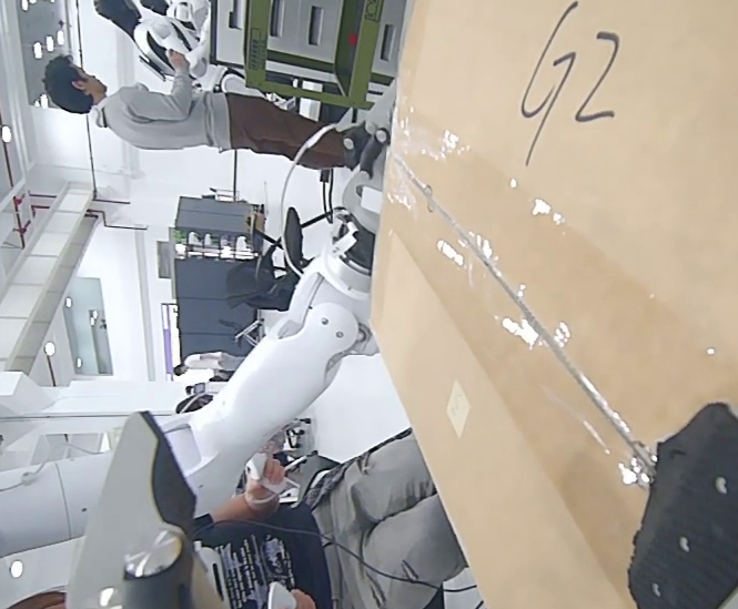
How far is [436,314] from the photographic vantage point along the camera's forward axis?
0.254 m

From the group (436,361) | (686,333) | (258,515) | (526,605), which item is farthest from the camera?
(258,515)

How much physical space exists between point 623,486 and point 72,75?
3.464 metres

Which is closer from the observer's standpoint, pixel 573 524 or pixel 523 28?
pixel 573 524

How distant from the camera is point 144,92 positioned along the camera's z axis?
2.862 metres

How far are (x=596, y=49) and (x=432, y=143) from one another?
119mm

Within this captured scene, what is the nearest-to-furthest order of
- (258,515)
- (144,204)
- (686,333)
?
(686,333) < (258,515) < (144,204)

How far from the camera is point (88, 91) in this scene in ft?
9.966

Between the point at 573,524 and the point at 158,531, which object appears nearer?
the point at 158,531

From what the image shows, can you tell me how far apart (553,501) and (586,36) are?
0.454 ft

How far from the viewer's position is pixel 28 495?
1.808 ft

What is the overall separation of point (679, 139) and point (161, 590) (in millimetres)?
132

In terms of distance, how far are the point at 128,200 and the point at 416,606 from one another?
5.986 m

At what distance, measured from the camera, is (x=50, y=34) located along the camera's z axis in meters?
6.070

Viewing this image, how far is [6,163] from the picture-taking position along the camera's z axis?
20.199ft

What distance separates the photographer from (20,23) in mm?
6034

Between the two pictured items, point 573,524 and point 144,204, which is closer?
point 573,524

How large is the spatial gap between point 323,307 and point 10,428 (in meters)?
5.599

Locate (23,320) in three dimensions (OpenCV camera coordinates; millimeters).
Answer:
(-3354, 180, 5534)

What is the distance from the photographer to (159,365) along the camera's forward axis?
19.166 feet

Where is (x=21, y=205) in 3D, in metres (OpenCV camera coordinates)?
(-3.689, -1.013, 6.215)

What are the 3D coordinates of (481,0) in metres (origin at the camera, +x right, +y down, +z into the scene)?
(0.043, -0.116, 0.215)

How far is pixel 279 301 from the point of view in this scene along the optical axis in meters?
3.522
